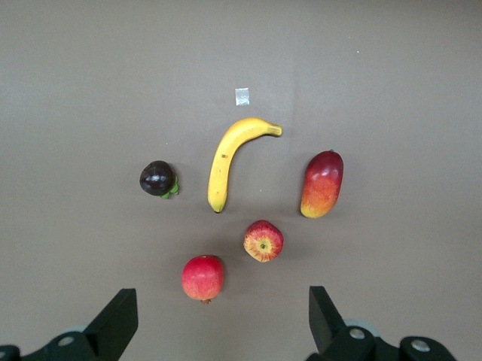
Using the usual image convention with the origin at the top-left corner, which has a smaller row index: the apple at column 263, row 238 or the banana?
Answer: the banana
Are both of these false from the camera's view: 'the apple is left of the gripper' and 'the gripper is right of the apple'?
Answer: yes
